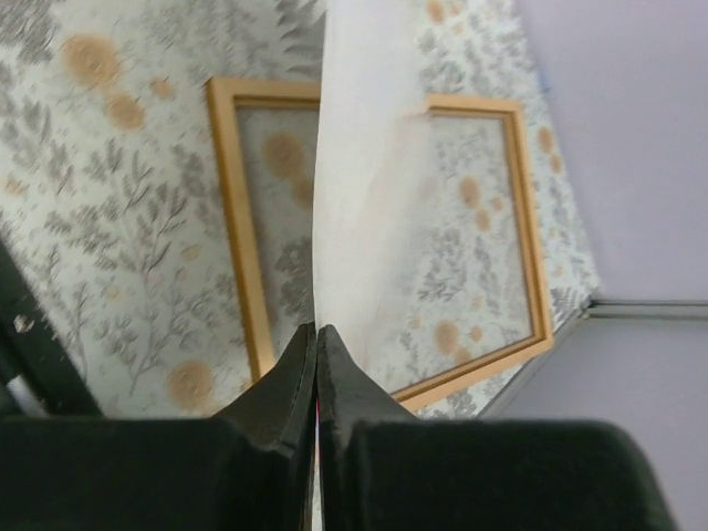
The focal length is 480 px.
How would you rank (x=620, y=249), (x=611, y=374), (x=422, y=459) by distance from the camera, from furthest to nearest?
(x=620, y=249)
(x=611, y=374)
(x=422, y=459)

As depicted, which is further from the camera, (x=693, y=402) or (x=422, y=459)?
(x=693, y=402)

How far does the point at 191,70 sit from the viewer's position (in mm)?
393

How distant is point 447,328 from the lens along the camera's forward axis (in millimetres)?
566

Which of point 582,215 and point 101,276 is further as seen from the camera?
point 582,215

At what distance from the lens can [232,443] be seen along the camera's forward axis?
0.105 ft

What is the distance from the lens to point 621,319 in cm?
78.6

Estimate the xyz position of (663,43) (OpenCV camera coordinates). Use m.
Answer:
(0.375, -0.270, 0.608)

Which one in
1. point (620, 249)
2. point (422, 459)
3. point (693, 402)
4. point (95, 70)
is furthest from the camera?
point (620, 249)

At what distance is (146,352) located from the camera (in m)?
0.36

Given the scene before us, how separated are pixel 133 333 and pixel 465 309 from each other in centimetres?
38.3

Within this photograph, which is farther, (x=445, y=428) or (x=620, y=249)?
(x=620, y=249)

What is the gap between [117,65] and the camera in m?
0.36

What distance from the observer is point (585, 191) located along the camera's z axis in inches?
29.90

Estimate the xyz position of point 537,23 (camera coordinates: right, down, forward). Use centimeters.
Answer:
(25.7, -34.1, 69.5)

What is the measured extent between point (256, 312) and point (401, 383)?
0.650 feet

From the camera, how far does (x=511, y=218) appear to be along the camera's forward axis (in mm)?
656

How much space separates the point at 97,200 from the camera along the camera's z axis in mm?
342

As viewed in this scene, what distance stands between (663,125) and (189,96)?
59.7 centimetres

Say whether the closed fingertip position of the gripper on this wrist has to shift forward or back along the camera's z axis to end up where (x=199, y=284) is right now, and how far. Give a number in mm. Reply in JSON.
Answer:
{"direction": "forward", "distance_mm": 238}

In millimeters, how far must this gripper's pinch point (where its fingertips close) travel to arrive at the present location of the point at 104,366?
262

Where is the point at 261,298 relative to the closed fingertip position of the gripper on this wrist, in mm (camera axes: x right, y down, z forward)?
(-67, 8, 253)

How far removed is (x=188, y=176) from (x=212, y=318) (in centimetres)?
11.9

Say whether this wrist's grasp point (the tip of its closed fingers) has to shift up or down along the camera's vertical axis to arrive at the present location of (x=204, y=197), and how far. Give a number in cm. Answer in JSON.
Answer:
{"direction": "up", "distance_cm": 7.7}

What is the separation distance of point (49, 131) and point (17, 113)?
0.02 m

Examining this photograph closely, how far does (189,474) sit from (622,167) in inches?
31.32

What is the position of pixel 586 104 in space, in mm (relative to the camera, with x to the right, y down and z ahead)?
(328, -228, 700)
